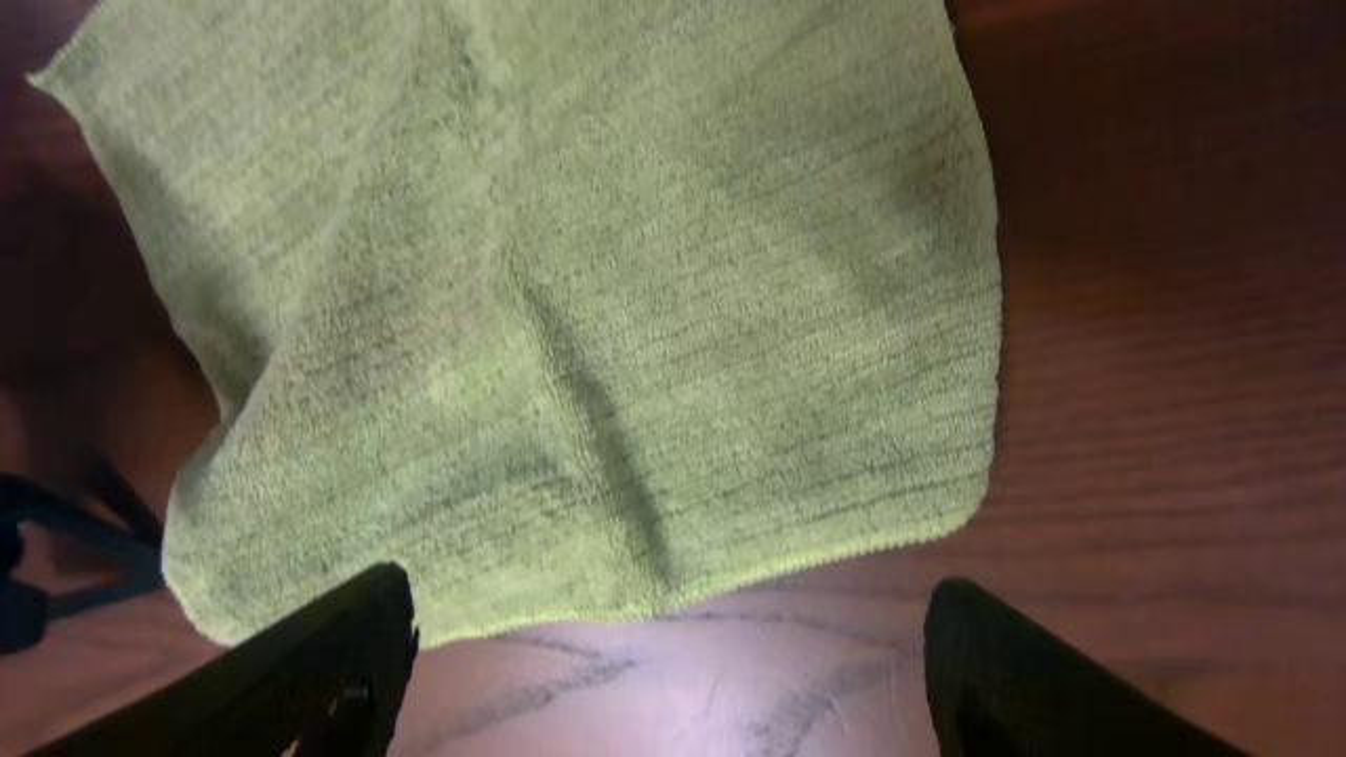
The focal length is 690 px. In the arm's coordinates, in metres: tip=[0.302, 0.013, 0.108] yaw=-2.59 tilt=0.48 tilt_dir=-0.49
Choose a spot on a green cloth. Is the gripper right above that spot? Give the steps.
Green cloth: pixel (568, 242)
Spot straight below the gripper: (763, 486)
Gap right in the picture ≈ -0.063 m
Gap up in the picture ≈ 0.074 m
Picture right, in the arm's axes = (cos(yaw), sin(yaw)) = (cos(-2.59), sin(-2.59)) = (-0.852, -0.524)
Picture up, in the arm's axes = (-sin(yaw), cos(yaw)) = (0.524, -0.852)
Move = gap right × picture right + gap up × picture up = -0.063 × (-0.852, -0.524) + 0.074 × (0.524, -0.852) = (0.092, -0.030) m
Goal = tip + move = (0.302, 0.013) + (0.092, -0.030) = (0.394, -0.017) m
Length of the move = √(0.092² + (-0.030)²) = 0.097 m
Lined up (within 0.02 m)? 0.097 ≥ 0.02, so no
